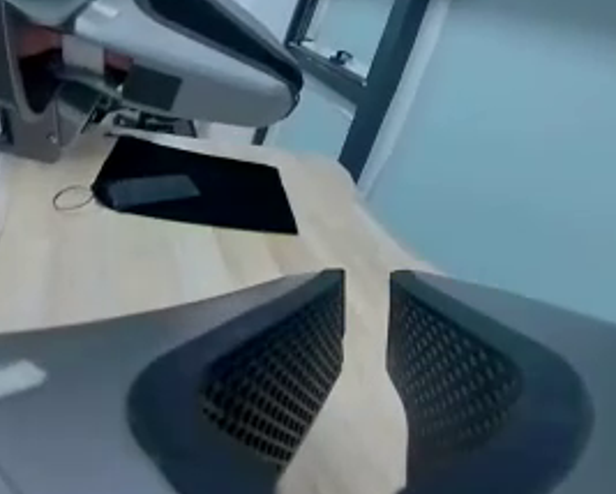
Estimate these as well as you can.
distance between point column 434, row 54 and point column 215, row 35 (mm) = 1091
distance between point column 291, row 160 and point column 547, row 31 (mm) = 784
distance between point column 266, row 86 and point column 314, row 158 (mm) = 847
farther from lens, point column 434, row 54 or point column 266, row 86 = point column 434, row 54
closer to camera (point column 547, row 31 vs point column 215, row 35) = point column 215, row 35
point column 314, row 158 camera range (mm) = 972
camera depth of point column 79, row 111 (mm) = 146
